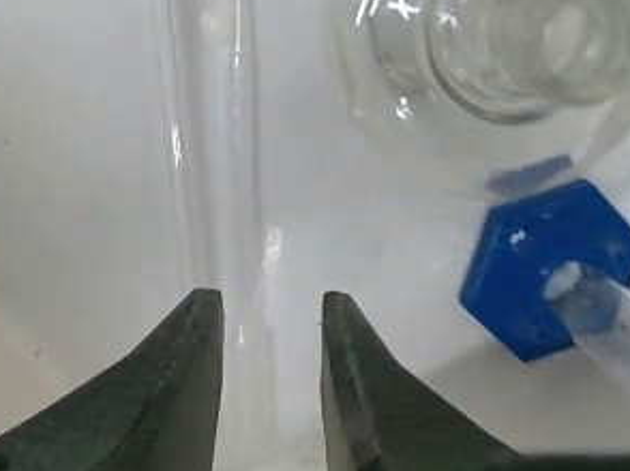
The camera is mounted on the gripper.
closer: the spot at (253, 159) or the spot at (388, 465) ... The spot at (388, 465).
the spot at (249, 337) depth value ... 25.1 centimeters.
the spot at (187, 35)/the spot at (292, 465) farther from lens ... The spot at (292, 465).
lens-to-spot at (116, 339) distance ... 24.7 centimeters.
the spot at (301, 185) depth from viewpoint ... 23.7 centimeters.
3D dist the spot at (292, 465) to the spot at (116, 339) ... 6.9 centimeters.
